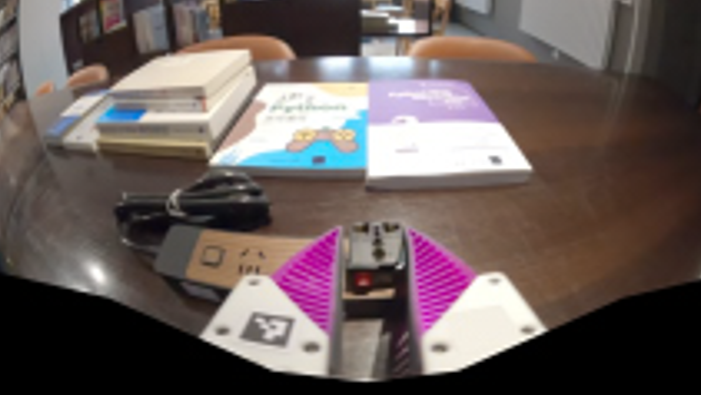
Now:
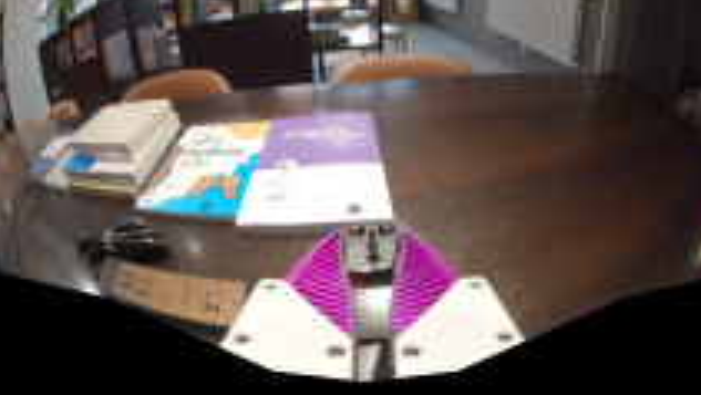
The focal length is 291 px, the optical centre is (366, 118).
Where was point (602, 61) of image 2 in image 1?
[632, 68]
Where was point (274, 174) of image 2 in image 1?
[394, 128]
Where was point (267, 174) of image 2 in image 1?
[386, 128]
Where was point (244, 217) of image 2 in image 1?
[375, 169]
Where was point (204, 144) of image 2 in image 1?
[291, 100]
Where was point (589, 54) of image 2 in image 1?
[620, 61]
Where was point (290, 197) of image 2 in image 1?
[424, 149]
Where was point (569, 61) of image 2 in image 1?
[601, 65]
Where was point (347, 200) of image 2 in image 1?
[486, 152]
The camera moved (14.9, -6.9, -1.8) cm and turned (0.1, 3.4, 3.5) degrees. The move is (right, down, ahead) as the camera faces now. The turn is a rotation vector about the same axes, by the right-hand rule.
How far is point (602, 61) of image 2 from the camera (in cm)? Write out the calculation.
In image 1: (632, 68)
Lens distortion: too large to triangulate
Estimated depth ≈ 162.6 cm
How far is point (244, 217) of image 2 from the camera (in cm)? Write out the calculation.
In image 1: (375, 169)
Lens distortion: too large to triangulate
Estimated depth ≈ 32.9 cm
